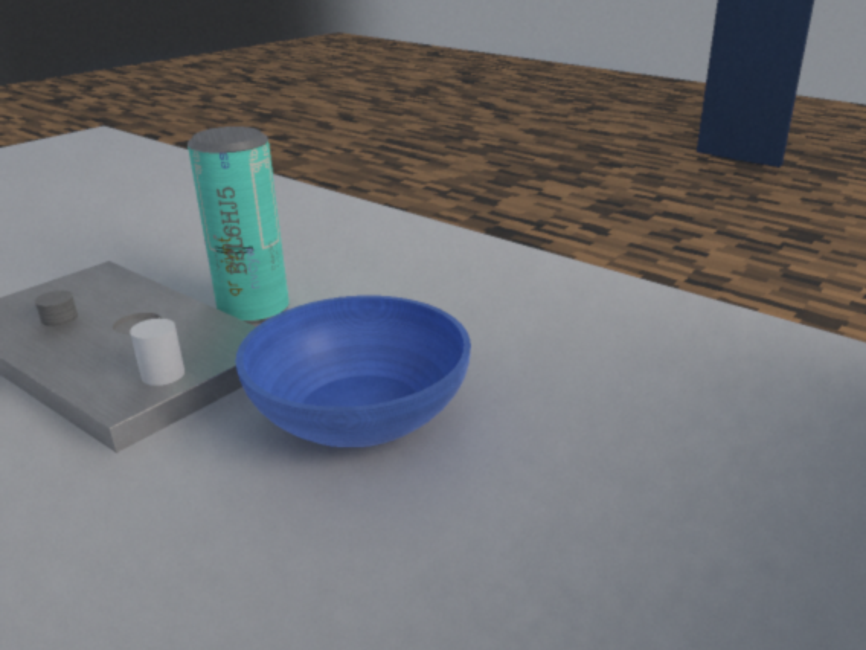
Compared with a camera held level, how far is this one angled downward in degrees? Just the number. 28
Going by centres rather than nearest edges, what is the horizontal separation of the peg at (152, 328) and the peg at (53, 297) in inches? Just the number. 4.9
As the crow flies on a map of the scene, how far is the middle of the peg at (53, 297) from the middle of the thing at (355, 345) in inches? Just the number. 9.4
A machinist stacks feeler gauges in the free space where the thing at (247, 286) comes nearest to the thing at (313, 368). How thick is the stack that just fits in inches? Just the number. 2.9
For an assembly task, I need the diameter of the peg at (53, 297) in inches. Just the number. 0.9
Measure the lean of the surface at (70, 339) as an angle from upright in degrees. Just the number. 90
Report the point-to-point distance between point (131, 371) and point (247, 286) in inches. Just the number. 4.2
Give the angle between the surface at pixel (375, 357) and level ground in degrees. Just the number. 43
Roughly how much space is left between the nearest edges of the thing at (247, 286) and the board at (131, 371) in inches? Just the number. 0.3
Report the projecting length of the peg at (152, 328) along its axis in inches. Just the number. 1.3
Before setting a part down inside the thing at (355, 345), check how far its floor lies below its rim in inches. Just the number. 1.7
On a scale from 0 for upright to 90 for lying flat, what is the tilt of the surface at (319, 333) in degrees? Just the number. 27
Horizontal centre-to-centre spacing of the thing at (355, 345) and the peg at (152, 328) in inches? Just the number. 4.9
